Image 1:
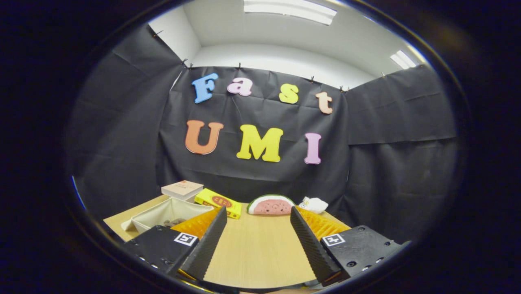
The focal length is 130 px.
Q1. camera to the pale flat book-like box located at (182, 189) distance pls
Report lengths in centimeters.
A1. 62.0 centimetres.

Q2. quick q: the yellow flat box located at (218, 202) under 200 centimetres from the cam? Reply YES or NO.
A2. YES.

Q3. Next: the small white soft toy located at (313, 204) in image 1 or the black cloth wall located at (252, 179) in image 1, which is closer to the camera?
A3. The small white soft toy.

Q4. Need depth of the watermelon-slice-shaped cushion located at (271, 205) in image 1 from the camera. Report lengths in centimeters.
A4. 70.3 centimetres.

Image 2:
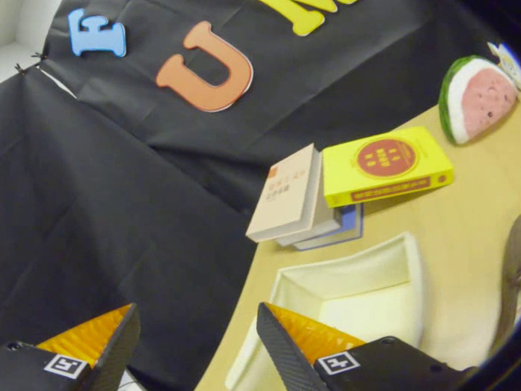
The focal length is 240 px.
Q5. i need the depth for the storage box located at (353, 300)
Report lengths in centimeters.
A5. 35.7 centimetres.

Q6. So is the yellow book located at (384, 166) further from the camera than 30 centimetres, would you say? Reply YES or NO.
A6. YES.

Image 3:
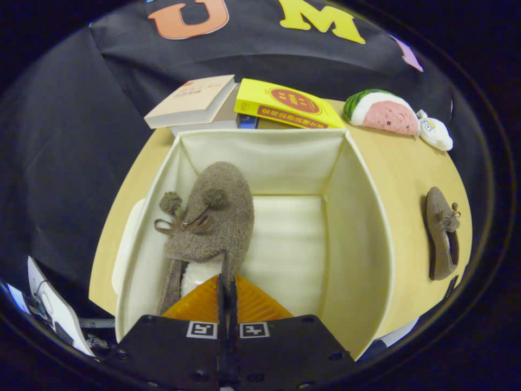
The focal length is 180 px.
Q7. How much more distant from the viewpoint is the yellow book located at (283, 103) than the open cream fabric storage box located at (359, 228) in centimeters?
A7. 19.6 centimetres.

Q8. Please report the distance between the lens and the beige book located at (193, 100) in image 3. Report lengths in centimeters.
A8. 31.6 centimetres.

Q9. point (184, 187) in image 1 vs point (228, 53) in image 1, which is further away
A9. Point (228, 53) in image 1.

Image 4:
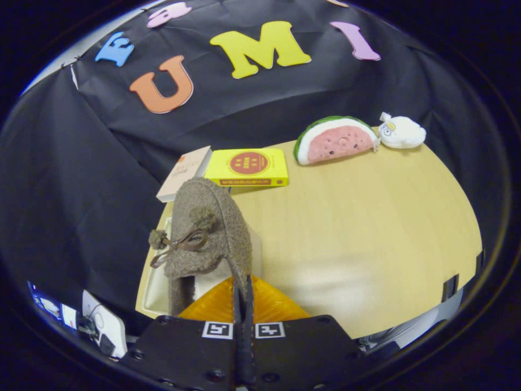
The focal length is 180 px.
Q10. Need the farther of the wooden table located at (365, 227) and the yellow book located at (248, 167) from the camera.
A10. The yellow book.

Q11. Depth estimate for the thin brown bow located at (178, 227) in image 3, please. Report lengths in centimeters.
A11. 14.5 centimetres.

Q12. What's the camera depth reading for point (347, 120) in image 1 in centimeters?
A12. 123.6 centimetres.

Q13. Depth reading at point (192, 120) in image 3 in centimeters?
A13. 31.6 centimetres.

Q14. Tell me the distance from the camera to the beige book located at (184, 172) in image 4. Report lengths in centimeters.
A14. 60.6 centimetres.

